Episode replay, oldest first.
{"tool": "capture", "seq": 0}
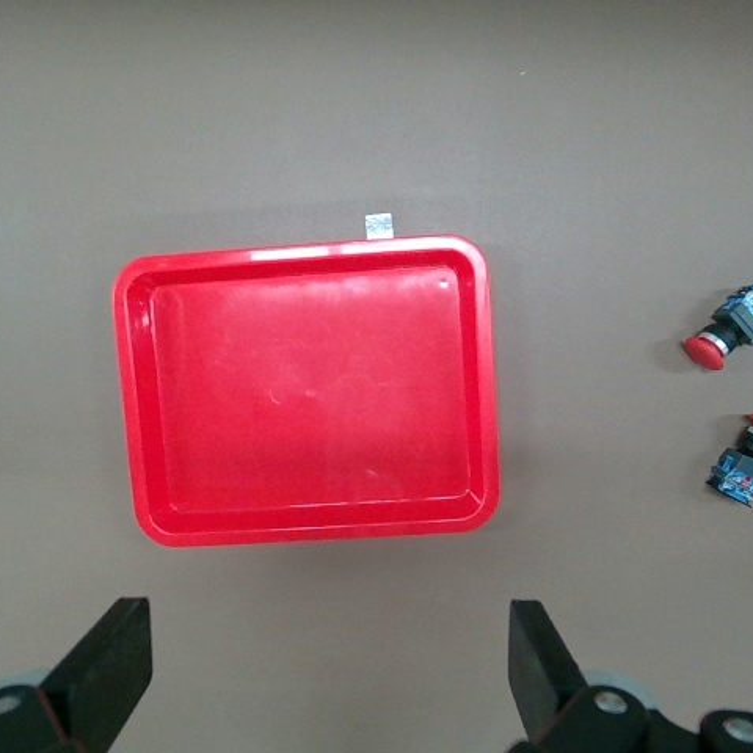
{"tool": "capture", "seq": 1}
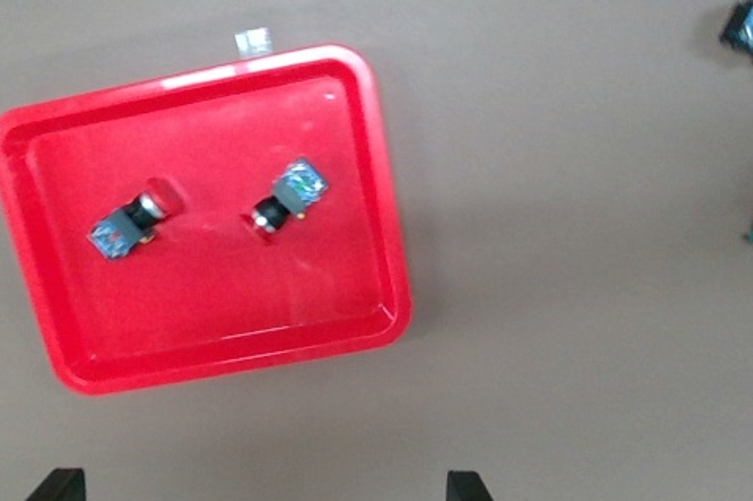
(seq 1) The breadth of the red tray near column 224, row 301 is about 33 cm.
